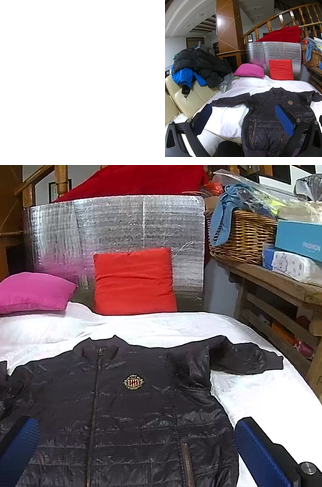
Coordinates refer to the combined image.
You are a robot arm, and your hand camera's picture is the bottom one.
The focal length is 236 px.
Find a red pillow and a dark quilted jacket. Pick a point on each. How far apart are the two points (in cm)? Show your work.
Red pillow: pixel (135, 281), depth ≈ 112.3 cm
Dark quilted jacket: pixel (115, 434), depth ≈ 42.4 cm
Offset across the image ≈ 49.0 cm
Depth offset = 112.3 - 42.4 = 69.9 cm
Straight-line distance = sqrt(offset across the image^2 + depth offset^2) = sqrt(49.0^2 + 69.9^2) = 85.4 cm
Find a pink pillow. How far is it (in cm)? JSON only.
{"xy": [27, 292], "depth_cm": 84.7}
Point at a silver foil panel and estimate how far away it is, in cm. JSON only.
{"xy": [115, 231], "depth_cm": 115.0}
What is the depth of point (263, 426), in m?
0.427
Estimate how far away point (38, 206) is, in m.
1.042
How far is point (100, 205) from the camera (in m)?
1.066
